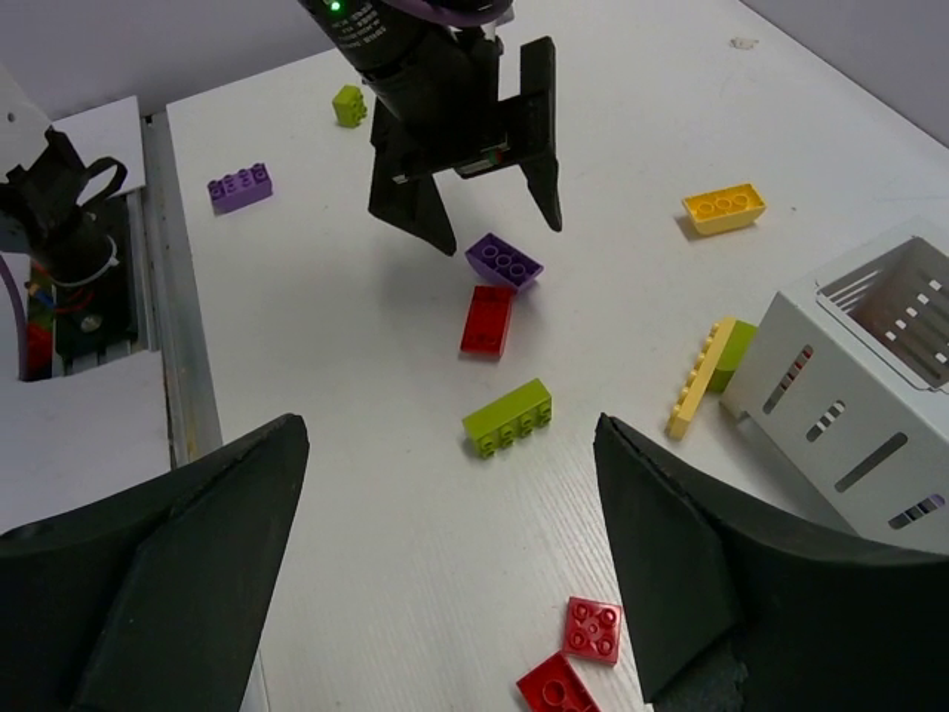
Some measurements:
In pixel coordinates, is x of the long yellow lego located at (690, 396) minus x of the purple block located at (496, 260) negative or positive? Return JSON. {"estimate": "positive"}
Scanning this photo from bottom to top, which of the long yellow lego located at (690, 396) or the purple block located at (496, 260) do you reach last? Return JSON. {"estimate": "the purple block"}
Measuring in pixels up from the bottom edge of the photo, is the purple block located at (496, 260) at a greater height than the long yellow lego located at (690, 396)? Return JSON. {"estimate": "yes"}
Poking the long yellow lego located at (690, 396) so it moves toward the image's vertical centre line: left or right side? Return JSON. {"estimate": "right"}
